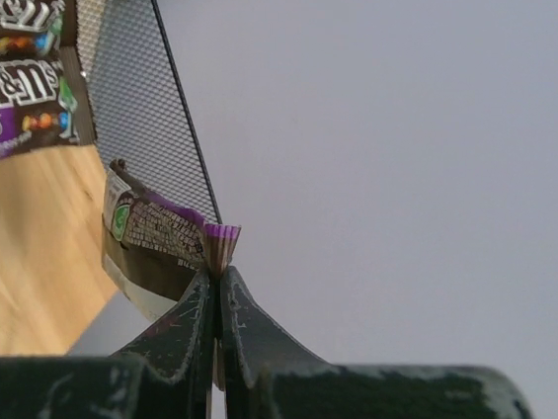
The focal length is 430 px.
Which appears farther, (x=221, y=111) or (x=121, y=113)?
(x=121, y=113)

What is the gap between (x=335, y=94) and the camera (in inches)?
19.05

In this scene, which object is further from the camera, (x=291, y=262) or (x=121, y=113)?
(x=121, y=113)

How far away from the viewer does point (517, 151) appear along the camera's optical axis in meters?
0.407

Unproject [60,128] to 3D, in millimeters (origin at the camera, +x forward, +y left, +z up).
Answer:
(249, 134, 50)

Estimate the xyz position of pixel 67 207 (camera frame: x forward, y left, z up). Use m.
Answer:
(0.270, 0.141, 0.002)

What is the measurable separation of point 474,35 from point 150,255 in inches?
17.03

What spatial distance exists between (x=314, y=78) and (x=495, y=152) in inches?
8.03

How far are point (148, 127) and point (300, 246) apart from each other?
0.271 meters

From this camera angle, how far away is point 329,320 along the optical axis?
41.0cm

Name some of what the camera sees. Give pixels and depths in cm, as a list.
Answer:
- purple candy bag (152, 233): 15.2 cm
- shelf (9, 238): 22.6 cm

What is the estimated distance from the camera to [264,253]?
452mm

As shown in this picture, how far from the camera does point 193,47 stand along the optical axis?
57.6 cm

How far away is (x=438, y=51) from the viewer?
46.1cm

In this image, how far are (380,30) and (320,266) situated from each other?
0.897ft

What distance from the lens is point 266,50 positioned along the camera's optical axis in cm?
53.4

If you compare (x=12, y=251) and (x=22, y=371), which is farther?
(x=12, y=251)

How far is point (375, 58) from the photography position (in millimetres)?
482
